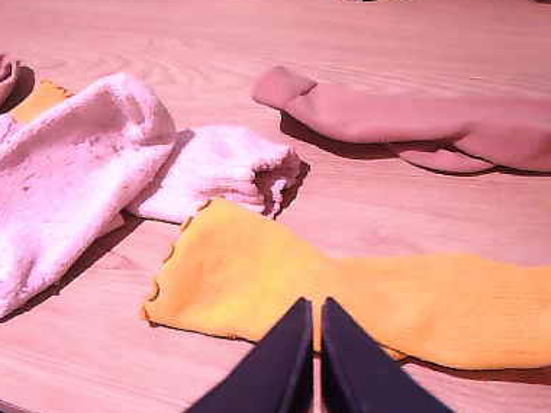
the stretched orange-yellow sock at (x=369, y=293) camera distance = 33 cm
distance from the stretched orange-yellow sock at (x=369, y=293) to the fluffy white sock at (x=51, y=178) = 22 cm
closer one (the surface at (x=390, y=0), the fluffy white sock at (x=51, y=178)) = the fluffy white sock at (x=51, y=178)
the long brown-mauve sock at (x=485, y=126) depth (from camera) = 39 cm
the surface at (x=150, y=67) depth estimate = 56 cm
